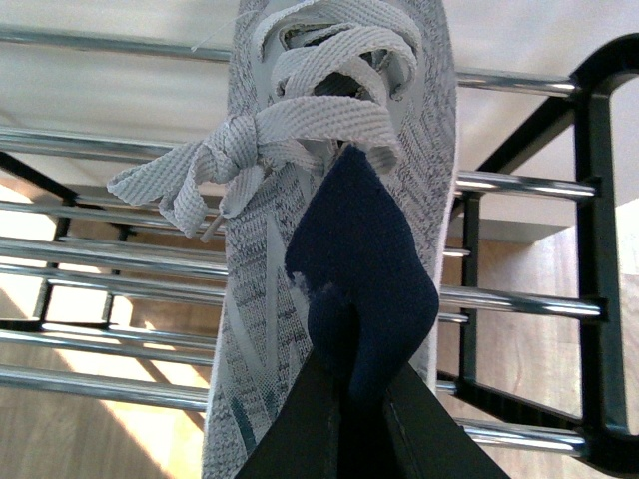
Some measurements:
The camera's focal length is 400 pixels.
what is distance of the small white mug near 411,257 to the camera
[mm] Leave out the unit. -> not in frame
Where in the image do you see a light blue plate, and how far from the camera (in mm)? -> can't see any light blue plate
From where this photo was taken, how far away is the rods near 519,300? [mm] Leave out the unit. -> 193
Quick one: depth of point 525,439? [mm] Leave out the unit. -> 179
